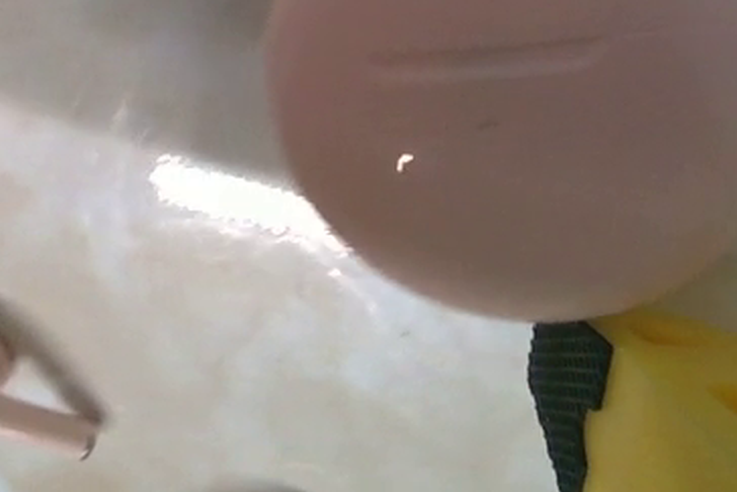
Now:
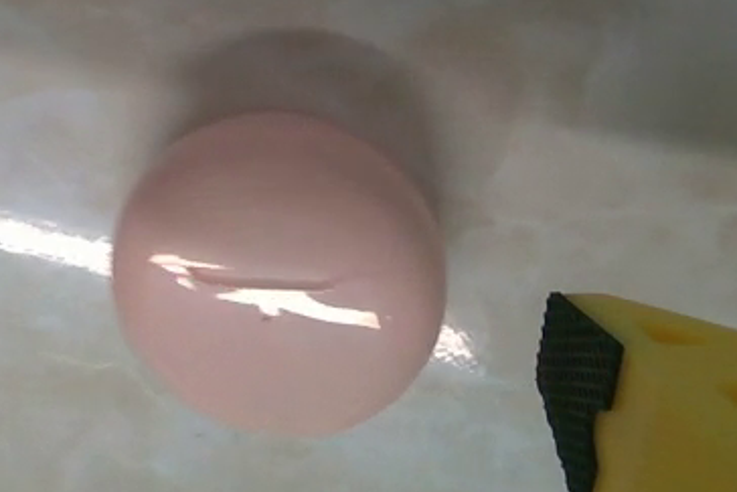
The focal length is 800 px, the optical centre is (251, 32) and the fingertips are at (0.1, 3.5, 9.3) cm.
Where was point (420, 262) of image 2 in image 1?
[734, 13]
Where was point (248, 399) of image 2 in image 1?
[467, 255]
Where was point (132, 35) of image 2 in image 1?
out of view
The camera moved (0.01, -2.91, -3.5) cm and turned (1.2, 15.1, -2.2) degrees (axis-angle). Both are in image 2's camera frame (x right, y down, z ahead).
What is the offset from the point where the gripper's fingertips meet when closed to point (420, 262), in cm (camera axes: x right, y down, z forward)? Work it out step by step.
In image 1: (734, 13)
Lens distortion: small
With the camera's turn undone = (734, 13) rotated by (-1.2, -15.1, 2.2) degrees = (481, 44)
Parallax in y = 44 - 262 = -218 px
Pixels from centre = 44 - 32 = 12 px
Depth = (focal length * move down - pixels from centre * move ahead) / parallax = (800 * (-2.91) - 12 * (-3.5)) / (-218) = (-2328 - (-42)) / (-218) = -2286 / (-218) = 10.5 cm
Right of the camera = (x - centre x) * depth / focal length = (420 - 251) * 10.5 / 800 = 2.2 cm
Down from the camera = (y - centre y) * depth / focal length = (262 - 32) * 10.5 / 800 = 3.0 cm
From the fingertips = (right, down, depth) - fingertips = (2.2, 3.0, 10.5) - (0.1, 3.5, 9.3) = (2.1, -0.5, 1.2) cm
Would the fingertips close on that exact spot? maybe
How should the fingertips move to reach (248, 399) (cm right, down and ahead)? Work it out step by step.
In image 1: (467, 255)
Lens distortion: small
With the camera's turn undone = (467, 255) rotated by (-1.2, -15.1, 2.2) degrees = (243, 269)
Parallax in y = 269 - 399 = -130 px
Pixels from centre = 269 - 32 = 237 px
Depth = (focal length * move down - pixels from centre * move ahead) / parallax = (800 * (-2.91) - 237 * (-3.5)) / (-130) = (-2328 - (-829.5)) / (-130) = -1498.5 / (-130) = 11.5 cm
Right of the camera = (x - centre x) * depth / focal length = (248 - 251) * 11.5 / 800 = 0.0 cm
Down from the camera = (y - centre y) * depth / focal length = (399 - 32) * 11.5 / 800 = 5.3 cm
From the fingertips = (right, down, depth) - fingertips = (0.0, 5.3, 11.5) - (0.1, 3.5, 9.3) = (-0.1, 1.8, 2.2) cm
Would the fingertips close on that exact spot? no
